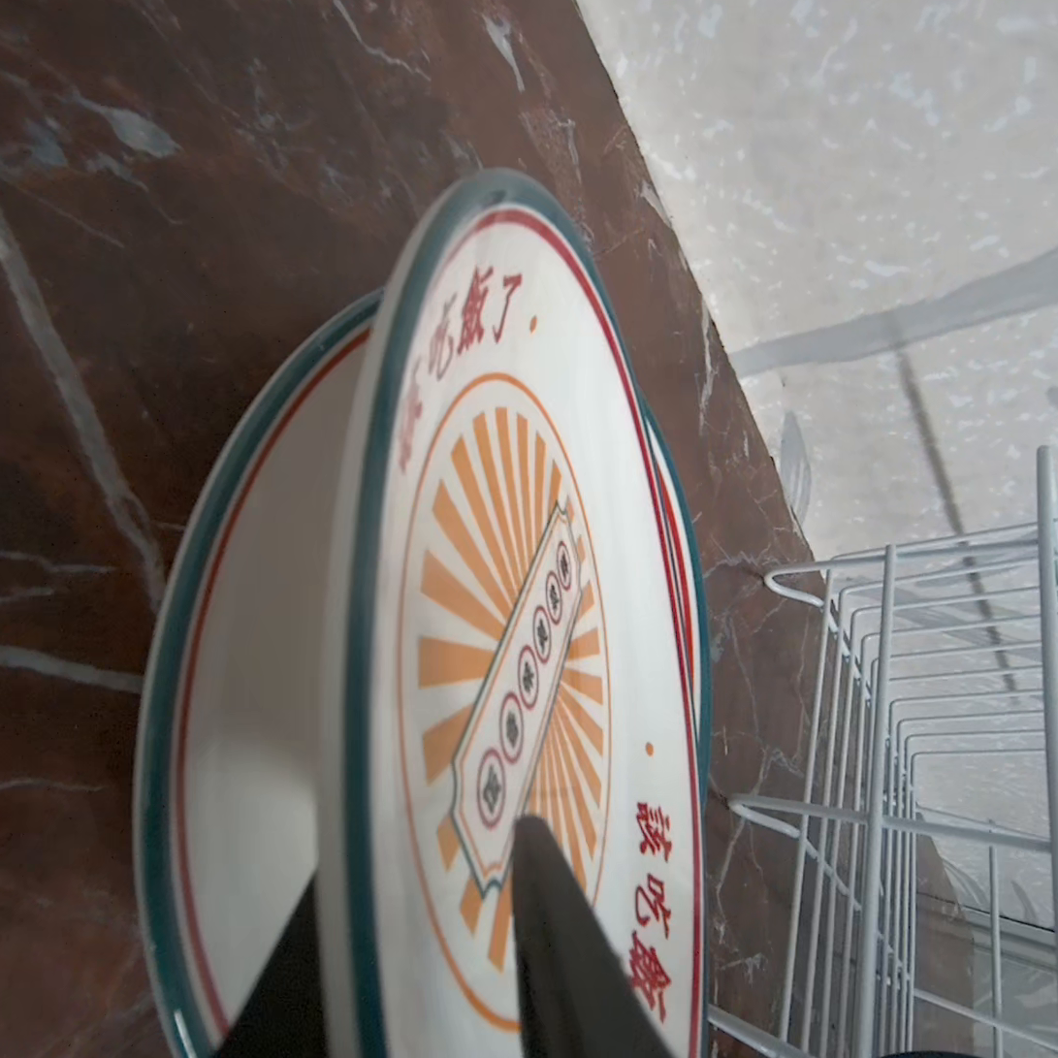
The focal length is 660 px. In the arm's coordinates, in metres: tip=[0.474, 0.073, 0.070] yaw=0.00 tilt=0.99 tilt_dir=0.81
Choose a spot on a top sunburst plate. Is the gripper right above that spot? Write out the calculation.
Top sunburst plate: at (524, 526)
Spot straight below the gripper: (246, 784)
Gap right in the picture ~ 0.050 m
Gap up in the picture ~ 0.050 m
Picture right, in the arm's axes = (cos(yaw), sin(yaw)) = (cos(0.00), sin(0.00)) = (1.000, 0.000)
Picture up, in the arm's axes = (-sin(yaw), cos(yaw)) = (0.000, 1.000)
Move = gap right * picture right + gap up * picture up = 0.050 * (1.000, 0.000) + 0.050 * (0.000, 1.000) = (0.050, 0.050) m
Goal = tip + move = (0.474, 0.073) + (0.050, 0.050) = (0.524, 0.123) m
Length of the move = sqrt(0.050**2 + 0.050**2) = 0.071 m
Lined up (within 0.02 m)? 0.071 >= 0.02, so no
